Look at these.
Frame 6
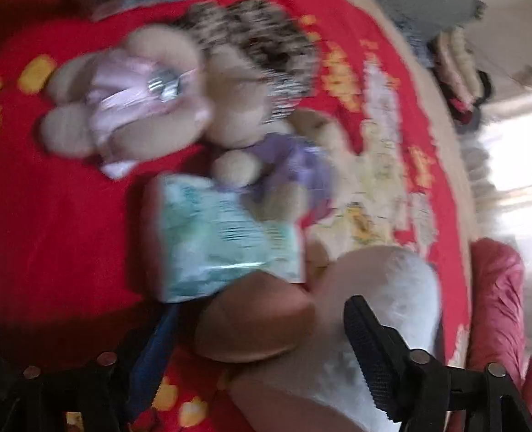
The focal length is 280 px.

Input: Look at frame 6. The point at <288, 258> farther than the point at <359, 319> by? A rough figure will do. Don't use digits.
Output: three centimetres
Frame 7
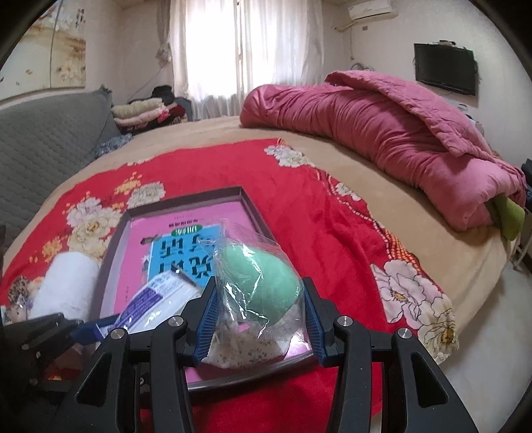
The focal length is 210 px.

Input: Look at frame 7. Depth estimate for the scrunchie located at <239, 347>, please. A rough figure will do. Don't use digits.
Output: thirteen centimetres
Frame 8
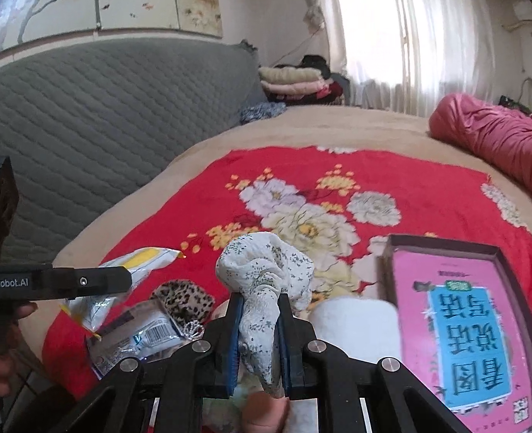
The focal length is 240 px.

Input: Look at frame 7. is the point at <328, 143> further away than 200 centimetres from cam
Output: no
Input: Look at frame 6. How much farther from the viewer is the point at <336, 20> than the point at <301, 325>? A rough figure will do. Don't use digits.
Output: twenty-one centimetres
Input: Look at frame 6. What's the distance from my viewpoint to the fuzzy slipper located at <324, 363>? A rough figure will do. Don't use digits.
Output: nine centimetres
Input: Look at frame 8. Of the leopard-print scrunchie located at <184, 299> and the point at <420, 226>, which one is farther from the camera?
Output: the point at <420, 226>
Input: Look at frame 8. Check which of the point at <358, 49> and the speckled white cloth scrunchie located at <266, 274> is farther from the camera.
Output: the point at <358, 49>
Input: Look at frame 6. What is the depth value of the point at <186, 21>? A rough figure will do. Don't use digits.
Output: eleven centimetres
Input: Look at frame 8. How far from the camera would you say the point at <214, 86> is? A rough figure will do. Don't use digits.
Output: one hundred twelve centimetres
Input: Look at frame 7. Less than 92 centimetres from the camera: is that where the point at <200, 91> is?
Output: no
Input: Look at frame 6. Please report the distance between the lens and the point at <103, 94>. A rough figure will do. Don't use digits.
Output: eight centimetres
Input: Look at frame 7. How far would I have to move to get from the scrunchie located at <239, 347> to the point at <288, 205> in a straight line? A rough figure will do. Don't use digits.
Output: twenty-five centimetres
